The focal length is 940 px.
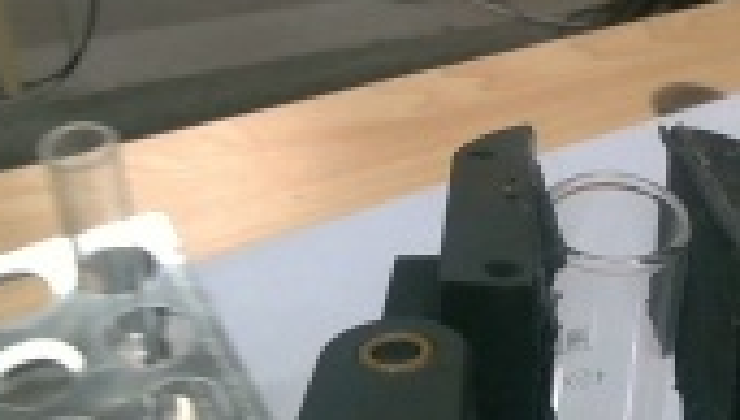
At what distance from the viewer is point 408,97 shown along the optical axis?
0.459 meters

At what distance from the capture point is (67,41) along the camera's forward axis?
1.669 metres

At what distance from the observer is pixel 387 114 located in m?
0.447

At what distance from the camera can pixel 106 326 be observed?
218 millimetres

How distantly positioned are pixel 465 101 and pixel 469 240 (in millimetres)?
380

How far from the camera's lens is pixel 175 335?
0.217 meters

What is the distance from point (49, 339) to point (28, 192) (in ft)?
0.635

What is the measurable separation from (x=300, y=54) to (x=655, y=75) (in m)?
1.274

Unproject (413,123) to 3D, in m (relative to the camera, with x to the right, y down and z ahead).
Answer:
(0.022, -0.041, 0.442)

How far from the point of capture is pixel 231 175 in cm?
40.7

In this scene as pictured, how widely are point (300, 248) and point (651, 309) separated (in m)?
0.264

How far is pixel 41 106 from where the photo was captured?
1562 millimetres

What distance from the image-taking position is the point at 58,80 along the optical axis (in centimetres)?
160.8

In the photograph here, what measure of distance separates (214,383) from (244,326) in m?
0.108

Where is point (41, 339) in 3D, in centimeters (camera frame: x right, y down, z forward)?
(-7.0, 2.8, 21.5)

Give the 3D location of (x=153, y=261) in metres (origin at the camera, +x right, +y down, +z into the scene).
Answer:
(-0.051, 0.012, 0.234)

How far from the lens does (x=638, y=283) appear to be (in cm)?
8.5

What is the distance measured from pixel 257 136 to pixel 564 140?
14.2 centimetres
